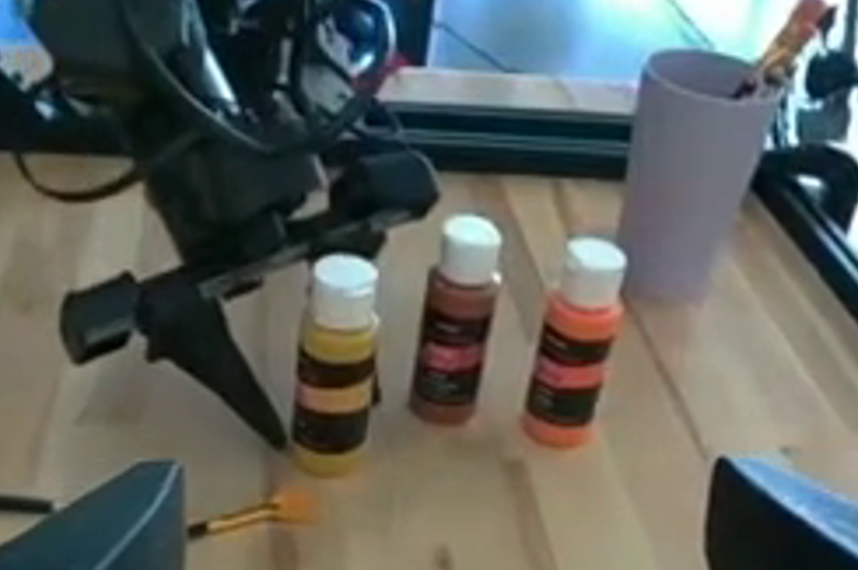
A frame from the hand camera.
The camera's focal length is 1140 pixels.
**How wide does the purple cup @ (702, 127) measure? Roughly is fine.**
About 6 cm.

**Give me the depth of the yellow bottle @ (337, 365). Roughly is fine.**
The yellow bottle @ (337, 365) sits about 48 cm away.

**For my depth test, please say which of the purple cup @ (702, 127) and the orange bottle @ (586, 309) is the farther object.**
The purple cup is the more distant one.

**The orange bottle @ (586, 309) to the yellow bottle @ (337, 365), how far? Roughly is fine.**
That's roughly 11 cm.

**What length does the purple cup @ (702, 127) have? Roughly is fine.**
I make the purple cup @ (702, 127) about 14 cm.

